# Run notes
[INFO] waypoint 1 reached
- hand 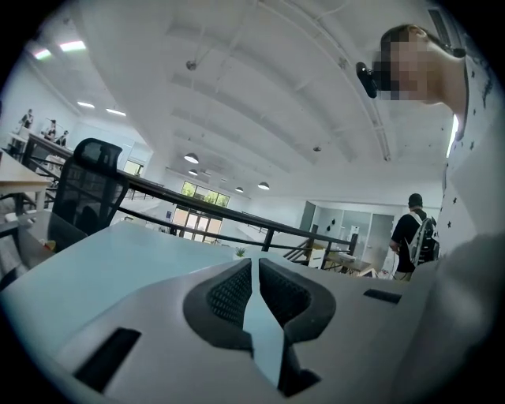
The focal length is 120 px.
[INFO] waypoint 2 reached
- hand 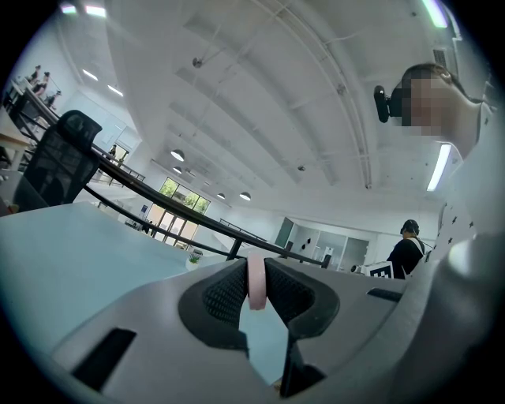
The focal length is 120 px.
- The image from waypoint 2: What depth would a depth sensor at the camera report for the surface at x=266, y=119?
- Approx. 2.77 metres.
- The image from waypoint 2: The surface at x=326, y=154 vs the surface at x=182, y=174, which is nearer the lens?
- The surface at x=326, y=154.
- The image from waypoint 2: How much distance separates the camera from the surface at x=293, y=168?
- Approx. 4.20 metres.
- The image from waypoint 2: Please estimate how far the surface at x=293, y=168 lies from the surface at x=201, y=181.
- Approx. 5.05 metres.
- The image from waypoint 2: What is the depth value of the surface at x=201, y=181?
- Approx. 6.48 metres.
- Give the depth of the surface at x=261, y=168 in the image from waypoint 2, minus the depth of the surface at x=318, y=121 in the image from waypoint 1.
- 2.81 metres.
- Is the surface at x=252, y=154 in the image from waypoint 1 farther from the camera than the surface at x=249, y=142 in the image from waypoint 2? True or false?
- True.
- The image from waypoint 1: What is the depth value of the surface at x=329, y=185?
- Approx. 4.07 metres.
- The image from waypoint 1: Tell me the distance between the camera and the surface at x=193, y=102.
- Approx. 2.83 metres.
